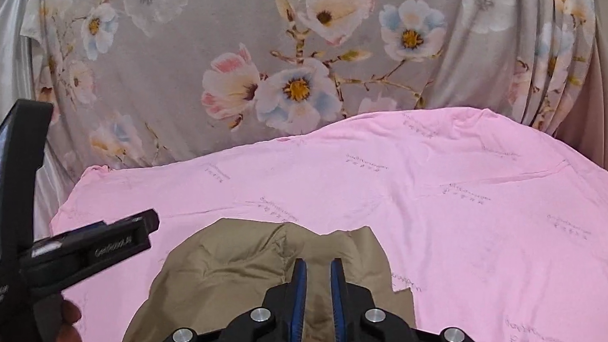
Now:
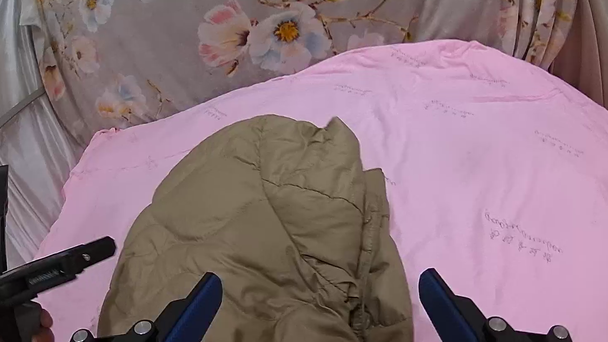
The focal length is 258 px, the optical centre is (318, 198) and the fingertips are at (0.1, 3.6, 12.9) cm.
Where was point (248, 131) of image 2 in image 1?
[272, 240]
